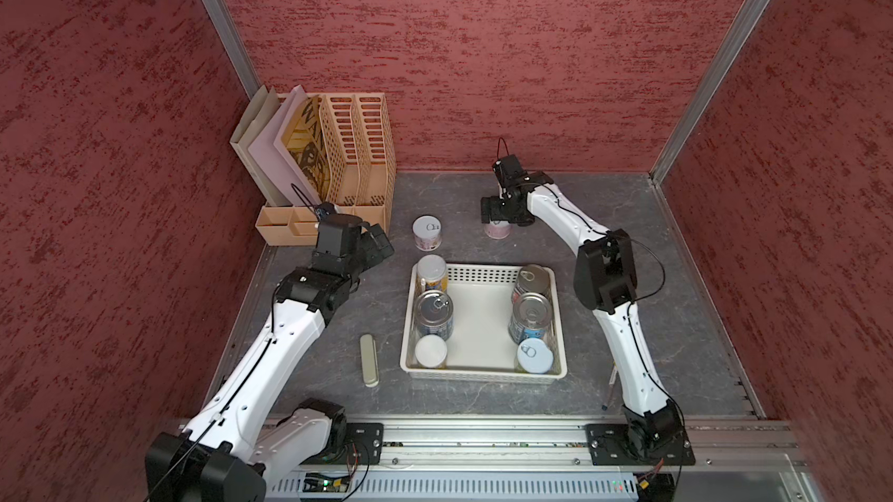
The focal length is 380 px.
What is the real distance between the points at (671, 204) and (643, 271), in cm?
32.9
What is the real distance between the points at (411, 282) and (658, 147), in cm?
87.2
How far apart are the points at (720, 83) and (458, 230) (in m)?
0.786
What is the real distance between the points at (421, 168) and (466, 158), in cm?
15.6
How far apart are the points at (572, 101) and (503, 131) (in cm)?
21.2
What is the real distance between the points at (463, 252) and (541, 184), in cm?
35.0
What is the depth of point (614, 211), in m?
1.139
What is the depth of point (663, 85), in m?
1.027
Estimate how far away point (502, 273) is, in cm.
93.8
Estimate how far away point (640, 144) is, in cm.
118.3
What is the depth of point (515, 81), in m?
1.020
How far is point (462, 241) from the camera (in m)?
1.067
